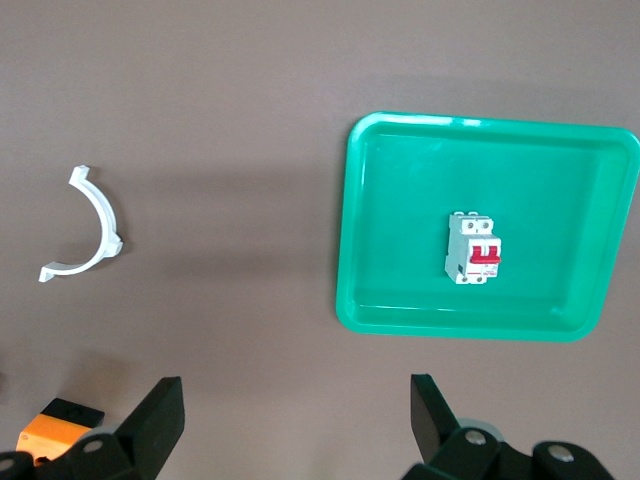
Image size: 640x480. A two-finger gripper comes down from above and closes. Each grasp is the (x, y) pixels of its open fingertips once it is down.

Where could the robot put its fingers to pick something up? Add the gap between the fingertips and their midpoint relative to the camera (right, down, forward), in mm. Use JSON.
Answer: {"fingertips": [[438, 249], [508, 245]], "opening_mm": 80, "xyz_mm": [171, 6, 437]}

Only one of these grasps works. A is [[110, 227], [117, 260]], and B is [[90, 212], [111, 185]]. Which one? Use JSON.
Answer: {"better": "B", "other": "finger_hits_object"}

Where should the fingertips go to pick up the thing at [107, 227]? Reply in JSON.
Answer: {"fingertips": [[97, 237], [130, 251]]}

